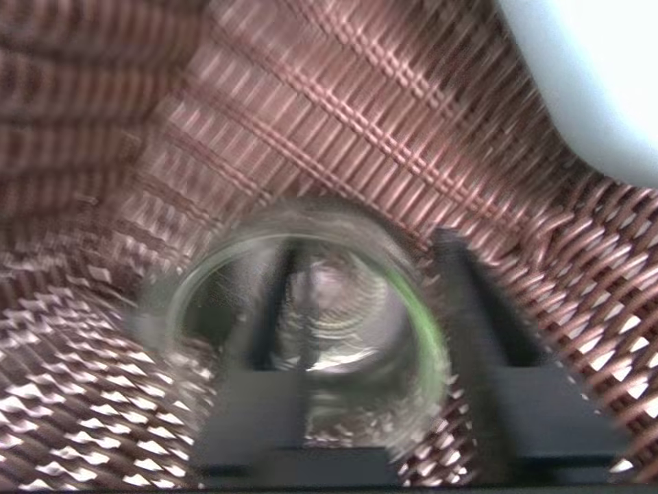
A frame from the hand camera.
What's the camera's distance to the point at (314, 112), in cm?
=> Around 17.3 cm.
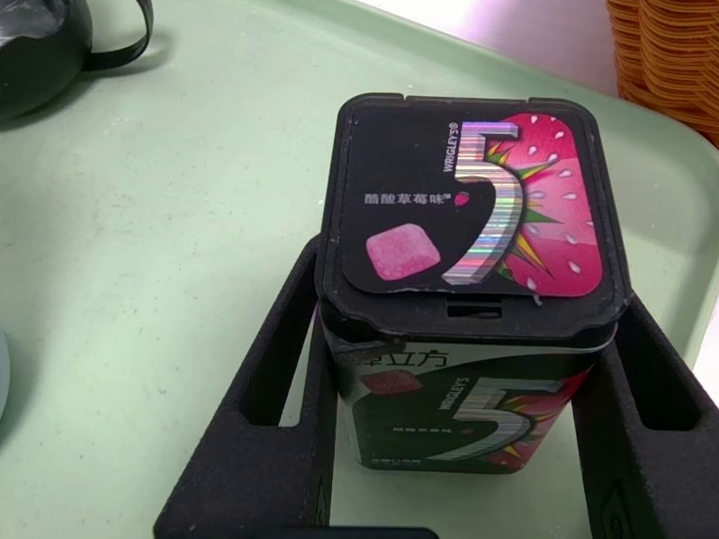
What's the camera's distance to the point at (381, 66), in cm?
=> Around 22.2 cm.
